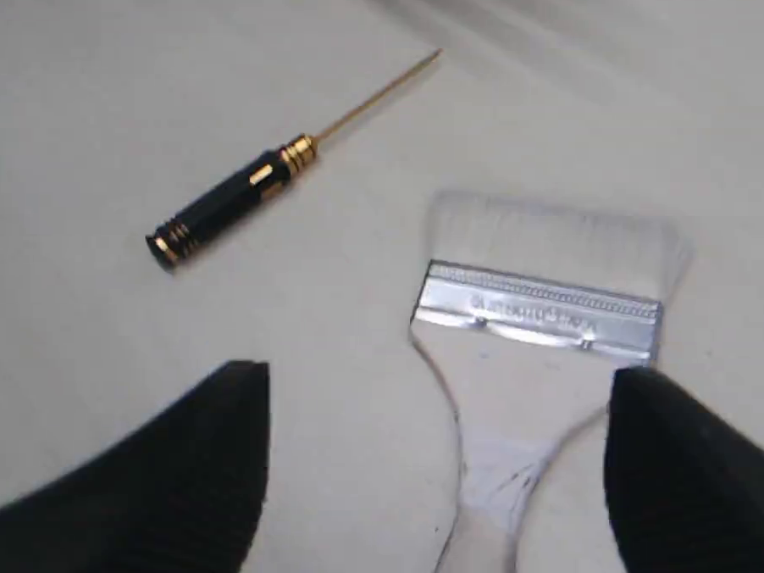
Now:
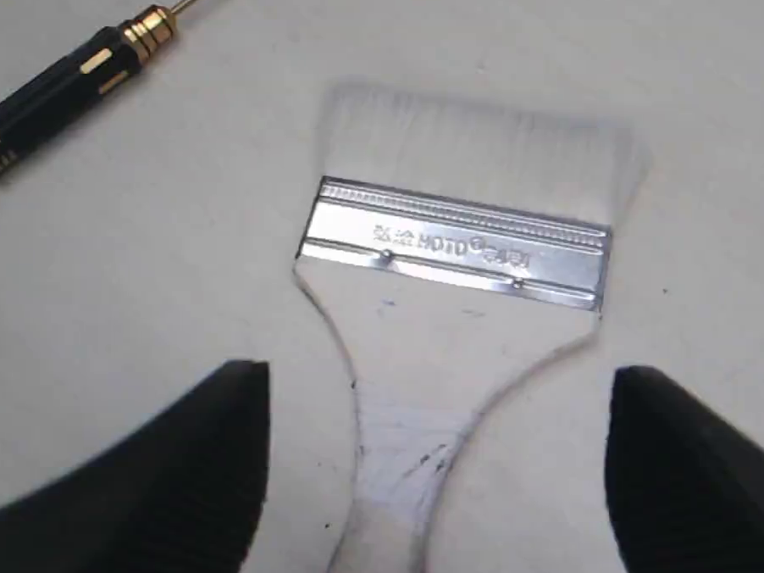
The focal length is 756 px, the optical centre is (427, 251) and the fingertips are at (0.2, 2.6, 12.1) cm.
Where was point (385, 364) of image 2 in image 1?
[481, 403]
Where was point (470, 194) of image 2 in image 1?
[546, 274]
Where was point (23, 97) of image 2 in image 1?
[207, 200]
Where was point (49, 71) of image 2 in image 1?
[227, 181]
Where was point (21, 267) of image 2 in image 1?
[200, 328]
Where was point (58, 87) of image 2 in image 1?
[233, 193]
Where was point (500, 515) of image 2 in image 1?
[576, 524]
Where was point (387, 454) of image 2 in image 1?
[484, 471]
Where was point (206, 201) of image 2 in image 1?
[340, 279]
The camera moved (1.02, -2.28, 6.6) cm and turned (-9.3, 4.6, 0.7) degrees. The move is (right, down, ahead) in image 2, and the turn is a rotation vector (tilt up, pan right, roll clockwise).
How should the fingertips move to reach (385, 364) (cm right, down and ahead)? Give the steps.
Match in image 1: (481, 403)
Lens distortion: small
Corrected for the turn = (481, 403) rotated by (9.3, -4.6, -0.7) degrees = (421, 278)
Disparity in y = 278 − 364 = -86 px
Pixels from centre = 278 − 251 = 27 px
Depth = (focal length × move down − pixels from centre × move ahead) ÷ disparity = (756 × (-2.28) − 27 × 6.6) ÷ (-86) = (-1723.68 − 178.2) ÷ (-86) = -1901.88 ÷ (-86) = 22.1 cm
Right of the camera = (x − centre x) × depth ÷ focal length = (385 − 427) × 22.1 ÷ 756 = -1.2 cm
Down from the camera = (y − centre y) × depth ÷ focal length = (364 − 251) × 22.1 ÷ 756 = 3.3 cm
Offset = (right, down, depth) − fingertips = (-1.2, 3.3, 22.1) − (0.2, 2.6, 12.1) = (-1.4, 0.7, 10.0) cm
If I closed now, would that point be between the fingertips? no
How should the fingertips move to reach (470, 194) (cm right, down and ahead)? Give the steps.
Match in image 1: (546, 274)
Lens distortion: small
Corrected for the turn = (546, 274) rotated by (9.3, -4.6, -0.7) degrees = (485, 150)
Disparity in y = 150 − 194 = -44 px
Pixels from centre = 150 − 251 = -101 px
Depth = (focal length × move down − pixels from centre × move ahead) ÷ disparity = (756 × (-2.28) − (-101) × 6.6) ÷ (-44) = (-1723.68 − (-666.6)) ÷ (-44) = -1057.08 ÷ (-44) = 24.0 cm
Right of the camera = (x − centre x) × depth ÷ focal length = (470 − 427) × 24.0 ÷ 756 = 1.4 cm
Down from the camera = (y − centre y) × depth ÷ focal length = (194 − 251) × 24.0 ÷ 756 = -1.8 cm
Offset = (right, down, depth) − fingertips = (1.4, -1.8, 24.0) − (0.2, 2.6, 12.1) = (1.2, -4.4, 11.9) cm
If I closed now, would that point be between the fingertips? no
